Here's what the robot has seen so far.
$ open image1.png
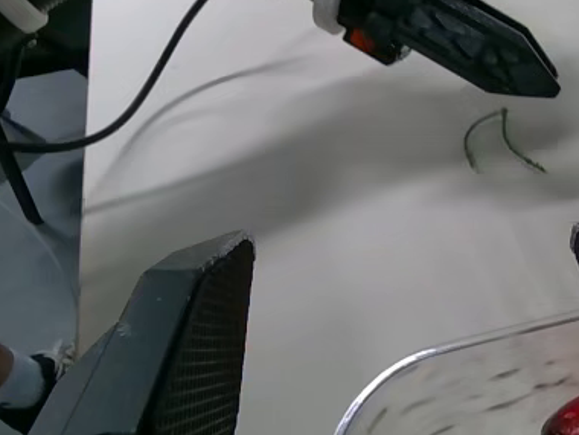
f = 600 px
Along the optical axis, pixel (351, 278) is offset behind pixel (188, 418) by 21.7 centimetres.
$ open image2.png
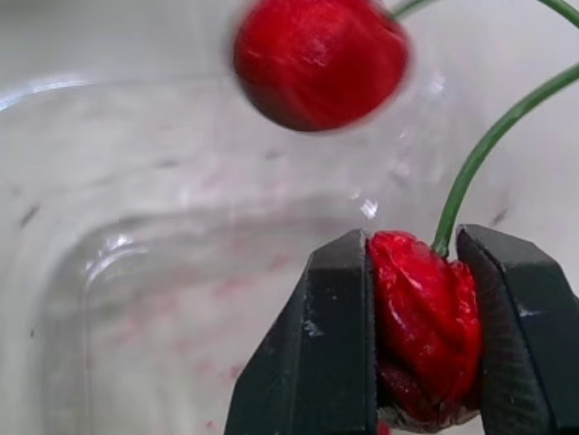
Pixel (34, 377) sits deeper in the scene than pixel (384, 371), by 12.9 centimetres.
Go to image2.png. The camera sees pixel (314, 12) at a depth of 9.4 centimetres.
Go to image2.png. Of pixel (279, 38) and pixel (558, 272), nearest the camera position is pixel (558, 272).
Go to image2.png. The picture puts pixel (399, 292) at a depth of 8.0 centimetres.
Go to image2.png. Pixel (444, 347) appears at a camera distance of 7.6 centimetres.
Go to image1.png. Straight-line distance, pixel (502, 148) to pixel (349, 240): 9.5 centimetres.
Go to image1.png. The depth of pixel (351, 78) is 37.4 centimetres.
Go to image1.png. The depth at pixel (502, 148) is 30.5 centimetres.
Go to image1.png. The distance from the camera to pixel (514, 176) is 29.2 centimetres.
